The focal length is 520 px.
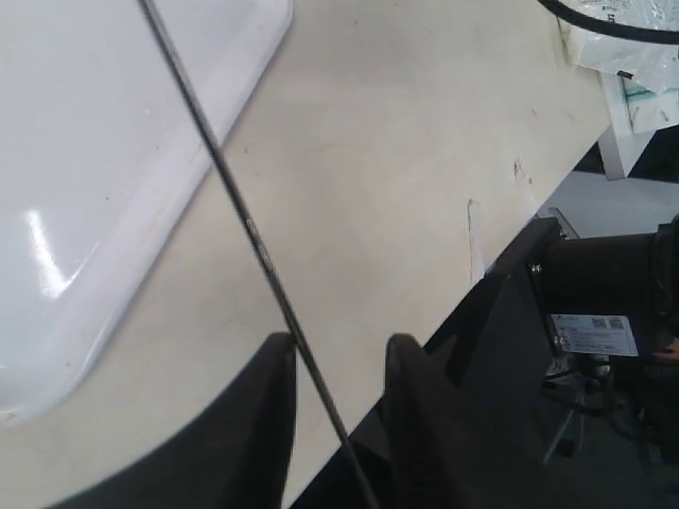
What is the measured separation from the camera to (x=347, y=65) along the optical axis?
1.093 ft

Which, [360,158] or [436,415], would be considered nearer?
[436,415]

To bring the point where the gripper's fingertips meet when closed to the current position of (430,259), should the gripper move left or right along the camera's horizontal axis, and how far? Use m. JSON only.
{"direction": "right", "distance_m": 0.063}

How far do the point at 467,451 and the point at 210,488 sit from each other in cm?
3.4

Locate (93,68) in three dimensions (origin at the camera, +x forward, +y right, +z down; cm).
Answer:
(22.0, -10.2, -6.8)

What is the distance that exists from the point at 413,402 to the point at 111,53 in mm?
202

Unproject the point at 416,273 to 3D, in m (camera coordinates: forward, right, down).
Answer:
(0.352, 0.053, 0.029)

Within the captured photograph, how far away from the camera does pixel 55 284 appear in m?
0.20

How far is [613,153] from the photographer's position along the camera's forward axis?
2.344 feet

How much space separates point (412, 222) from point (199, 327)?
0.565 feet

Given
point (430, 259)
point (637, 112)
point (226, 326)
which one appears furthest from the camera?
point (637, 112)

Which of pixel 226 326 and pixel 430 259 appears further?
pixel 430 259

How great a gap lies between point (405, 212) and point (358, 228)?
0.166 ft

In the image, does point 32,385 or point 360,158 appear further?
point 360,158

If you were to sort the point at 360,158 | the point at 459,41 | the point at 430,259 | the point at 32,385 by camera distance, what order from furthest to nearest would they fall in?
the point at 459,41
the point at 430,259
the point at 360,158
the point at 32,385

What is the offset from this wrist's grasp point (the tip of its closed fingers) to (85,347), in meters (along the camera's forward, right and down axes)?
(0.079, -0.097, 0.012)

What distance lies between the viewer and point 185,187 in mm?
237

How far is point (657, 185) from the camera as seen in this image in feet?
4.21

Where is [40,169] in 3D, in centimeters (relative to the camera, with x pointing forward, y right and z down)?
(19.9, -11.2, -2.3)

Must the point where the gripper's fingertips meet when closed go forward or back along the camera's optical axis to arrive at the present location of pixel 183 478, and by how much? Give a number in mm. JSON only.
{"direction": "back", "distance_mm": 56}

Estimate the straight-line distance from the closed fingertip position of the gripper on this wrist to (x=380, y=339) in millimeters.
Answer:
203

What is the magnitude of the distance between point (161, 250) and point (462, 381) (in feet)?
0.89

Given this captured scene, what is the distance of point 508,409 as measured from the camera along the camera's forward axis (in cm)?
43.6

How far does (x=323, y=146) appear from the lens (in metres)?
0.30

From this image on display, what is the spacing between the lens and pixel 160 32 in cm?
24.5

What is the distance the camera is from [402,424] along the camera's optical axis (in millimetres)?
106

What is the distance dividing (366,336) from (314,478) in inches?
3.19
